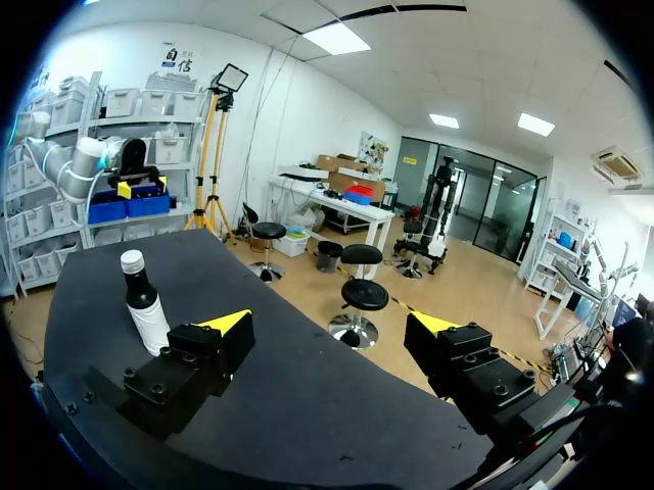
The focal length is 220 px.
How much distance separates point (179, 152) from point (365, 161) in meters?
3.762

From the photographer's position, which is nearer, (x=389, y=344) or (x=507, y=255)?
(x=389, y=344)

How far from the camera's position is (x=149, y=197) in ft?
4.271

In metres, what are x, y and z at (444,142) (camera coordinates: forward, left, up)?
(4.482, -2.821, 2.472)

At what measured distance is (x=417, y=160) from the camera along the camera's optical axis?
5041 millimetres

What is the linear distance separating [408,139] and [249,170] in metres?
4.386

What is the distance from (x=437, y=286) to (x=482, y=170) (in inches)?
138.22

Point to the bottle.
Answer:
(144, 307)

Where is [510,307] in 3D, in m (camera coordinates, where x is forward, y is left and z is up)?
(2.078, -2.439, -0.917)

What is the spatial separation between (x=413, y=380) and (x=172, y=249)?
149.0cm

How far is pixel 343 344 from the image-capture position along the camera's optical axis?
1.402 ft

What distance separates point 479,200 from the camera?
4.162 m

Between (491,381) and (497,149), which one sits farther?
(497,149)

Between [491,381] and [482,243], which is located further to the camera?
[482,243]

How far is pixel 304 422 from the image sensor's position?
0.241 metres

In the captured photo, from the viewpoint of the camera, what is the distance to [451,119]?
3.340 m

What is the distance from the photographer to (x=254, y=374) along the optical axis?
1.013 ft

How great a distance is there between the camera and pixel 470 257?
3.712 meters
